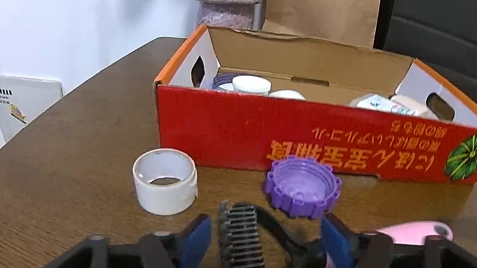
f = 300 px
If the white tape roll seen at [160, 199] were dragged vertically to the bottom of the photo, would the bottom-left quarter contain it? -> yes
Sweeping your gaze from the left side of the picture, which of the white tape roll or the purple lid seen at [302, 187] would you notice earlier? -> the white tape roll
